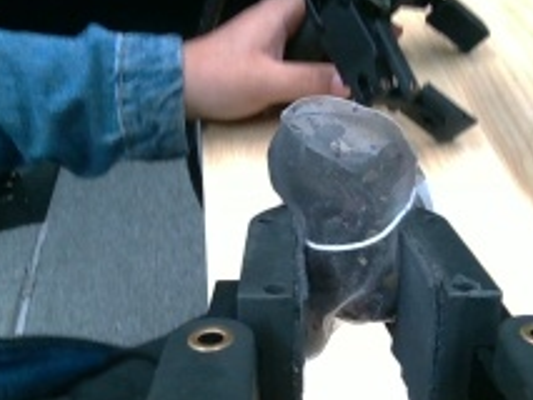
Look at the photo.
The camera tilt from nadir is 45 degrees.
